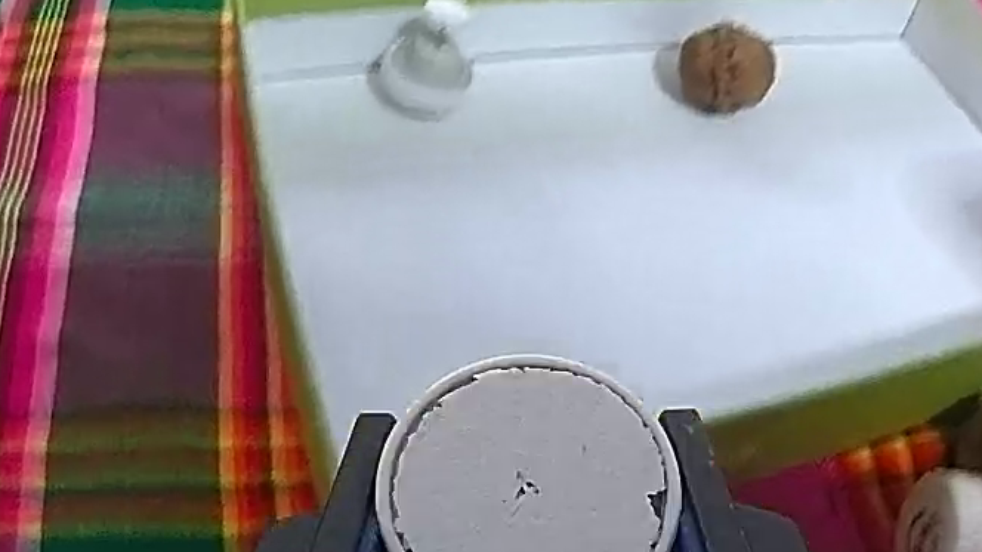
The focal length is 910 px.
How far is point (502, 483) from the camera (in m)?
0.097
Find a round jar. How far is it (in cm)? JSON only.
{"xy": [521, 509], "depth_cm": 9.6}
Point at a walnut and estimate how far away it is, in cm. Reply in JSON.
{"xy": [725, 76], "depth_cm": 25.1}
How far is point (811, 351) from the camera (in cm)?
20.9
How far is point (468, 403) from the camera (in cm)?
10.3
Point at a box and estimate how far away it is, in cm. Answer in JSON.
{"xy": [673, 237], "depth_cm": 22.8}
